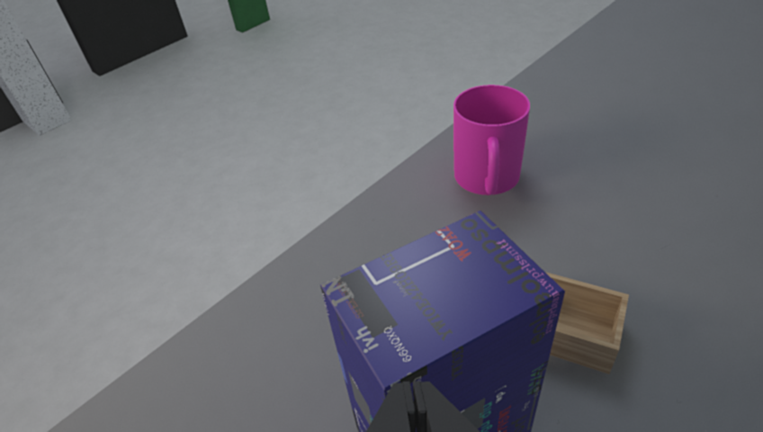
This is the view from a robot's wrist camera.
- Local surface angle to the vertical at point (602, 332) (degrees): 90°
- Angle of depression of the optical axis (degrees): 44°
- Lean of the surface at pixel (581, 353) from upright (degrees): 0°
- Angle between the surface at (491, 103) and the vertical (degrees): 1°
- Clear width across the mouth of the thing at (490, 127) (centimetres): 7 centimeters
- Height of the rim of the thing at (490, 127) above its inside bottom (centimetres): 8 centimeters
